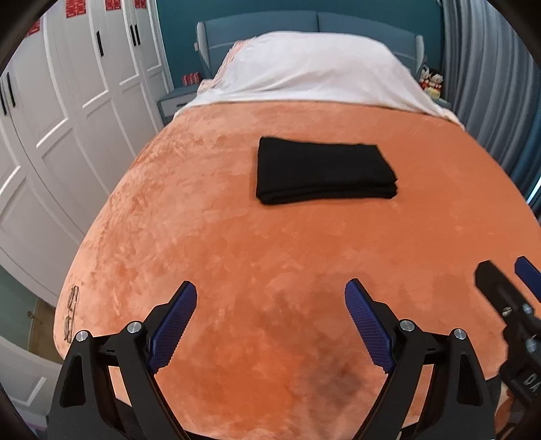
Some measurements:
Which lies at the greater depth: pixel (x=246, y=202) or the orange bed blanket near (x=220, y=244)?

Pixel (x=246, y=202)

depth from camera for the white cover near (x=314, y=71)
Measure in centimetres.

82.0 centimeters

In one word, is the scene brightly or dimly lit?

Brightly

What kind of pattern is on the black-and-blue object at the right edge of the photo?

It has a marbled or patchy pattern of black and blue.

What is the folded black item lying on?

An orange bed covering

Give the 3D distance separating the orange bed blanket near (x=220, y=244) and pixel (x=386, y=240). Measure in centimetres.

31.6 centimeters

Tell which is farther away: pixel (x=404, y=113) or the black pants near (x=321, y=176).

Pixel (x=404, y=113)

